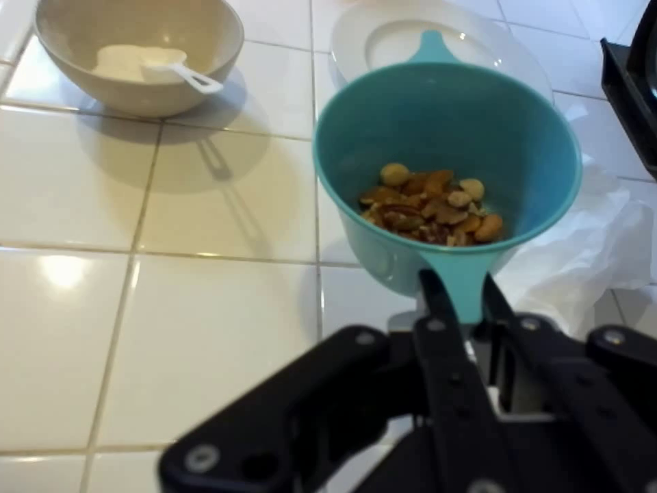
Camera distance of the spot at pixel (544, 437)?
approximately 9 centimetres
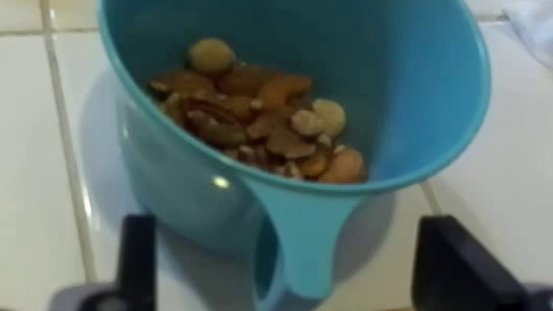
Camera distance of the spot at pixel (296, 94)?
approximately 24 centimetres
